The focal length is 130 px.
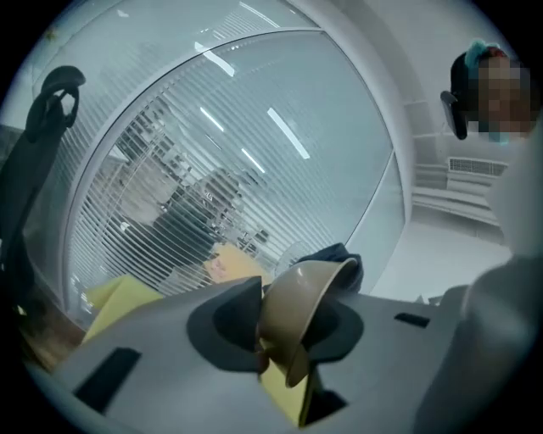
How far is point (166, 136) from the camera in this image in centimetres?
27.3

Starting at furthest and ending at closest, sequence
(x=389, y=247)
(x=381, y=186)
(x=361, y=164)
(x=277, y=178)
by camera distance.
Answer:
(x=389, y=247)
(x=381, y=186)
(x=361, y=164)
(x=277, y=178)

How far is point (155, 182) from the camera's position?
292mm

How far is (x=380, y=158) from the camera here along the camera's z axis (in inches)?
27.10

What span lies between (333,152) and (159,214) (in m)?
0.708

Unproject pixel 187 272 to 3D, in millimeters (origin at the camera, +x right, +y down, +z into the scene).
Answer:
(-293, 195, 375)

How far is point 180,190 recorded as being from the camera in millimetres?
327

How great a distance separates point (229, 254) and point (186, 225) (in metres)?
0.173

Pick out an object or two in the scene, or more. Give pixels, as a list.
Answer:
- tan bowl [302,305]

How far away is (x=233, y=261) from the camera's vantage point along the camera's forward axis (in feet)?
1.431

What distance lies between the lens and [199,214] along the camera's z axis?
364 mm

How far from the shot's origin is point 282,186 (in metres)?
0.449

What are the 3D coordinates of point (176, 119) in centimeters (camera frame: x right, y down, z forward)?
(-28.2, -28.8, 26.9)

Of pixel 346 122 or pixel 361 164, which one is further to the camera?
pixel 361 164

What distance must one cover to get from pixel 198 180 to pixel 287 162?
30.0 cm

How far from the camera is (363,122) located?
56.3cm

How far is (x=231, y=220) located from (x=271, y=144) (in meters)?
0.292

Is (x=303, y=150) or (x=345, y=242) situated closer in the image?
(x=303, y=150)
